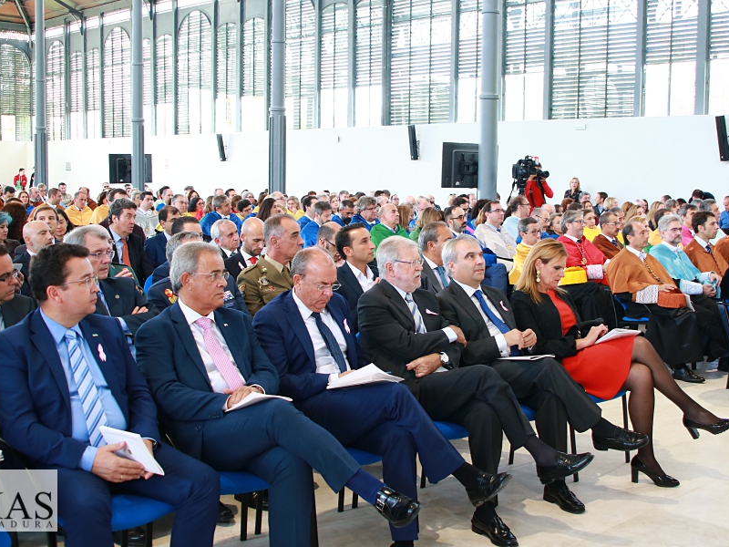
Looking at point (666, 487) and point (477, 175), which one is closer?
point (666, 487)

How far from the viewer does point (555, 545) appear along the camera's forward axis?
3.26 metres

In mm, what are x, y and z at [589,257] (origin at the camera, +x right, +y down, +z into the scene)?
(1997, -142, 7181)

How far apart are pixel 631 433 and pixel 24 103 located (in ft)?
101

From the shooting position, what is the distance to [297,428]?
9.33ft

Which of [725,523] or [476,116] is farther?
[476,116]

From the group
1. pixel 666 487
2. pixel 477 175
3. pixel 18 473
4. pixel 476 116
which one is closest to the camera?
pixel 18 473

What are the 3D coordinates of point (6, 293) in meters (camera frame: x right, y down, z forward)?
(-1.43, 0.08, 3.37)

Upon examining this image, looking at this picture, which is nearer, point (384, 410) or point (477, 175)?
point (384, 410)

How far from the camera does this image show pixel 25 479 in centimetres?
259

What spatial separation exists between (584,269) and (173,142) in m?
19.2

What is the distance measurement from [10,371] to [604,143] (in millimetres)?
13619

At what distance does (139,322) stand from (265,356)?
0.86 m

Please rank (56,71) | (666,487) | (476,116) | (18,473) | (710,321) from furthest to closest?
(56,71)
(476,116)
(710,321)
(666,487)
(18,473)

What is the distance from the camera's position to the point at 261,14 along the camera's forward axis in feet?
70.1

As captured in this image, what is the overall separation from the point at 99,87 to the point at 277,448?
26611 mm

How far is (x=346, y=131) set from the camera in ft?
63.5

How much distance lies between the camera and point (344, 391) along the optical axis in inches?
130

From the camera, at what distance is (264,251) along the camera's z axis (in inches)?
197

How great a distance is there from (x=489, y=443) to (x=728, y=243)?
468 centimetres

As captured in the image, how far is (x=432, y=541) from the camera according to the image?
3.30 metres

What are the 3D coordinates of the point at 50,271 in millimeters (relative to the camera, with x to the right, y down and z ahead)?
(-1053, -8, 2811)

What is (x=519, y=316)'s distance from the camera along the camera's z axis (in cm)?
425
